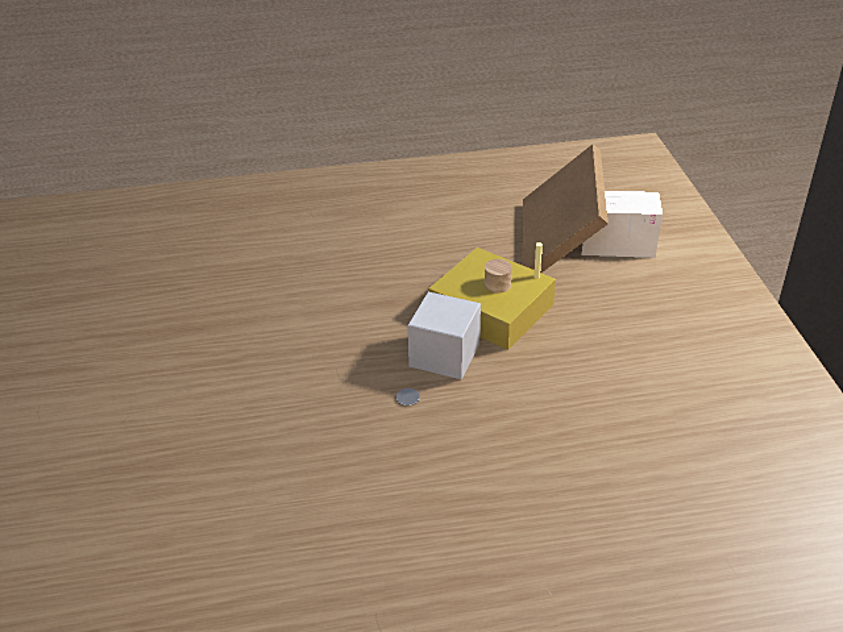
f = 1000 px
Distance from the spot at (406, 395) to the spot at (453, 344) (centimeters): 6.1 centimeters
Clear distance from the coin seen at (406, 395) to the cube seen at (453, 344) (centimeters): 2.7 centimeters
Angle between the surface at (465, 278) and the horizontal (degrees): 0 degrees
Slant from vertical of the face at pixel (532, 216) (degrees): 44 degrees
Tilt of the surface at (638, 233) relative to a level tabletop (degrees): 90 degrees
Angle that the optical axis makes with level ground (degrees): 40 degrees
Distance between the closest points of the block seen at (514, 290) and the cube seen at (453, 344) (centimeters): 1.0 centimeters
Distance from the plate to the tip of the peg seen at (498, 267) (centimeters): 2.1 centimeters
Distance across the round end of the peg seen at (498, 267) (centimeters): 2.5 centimeters
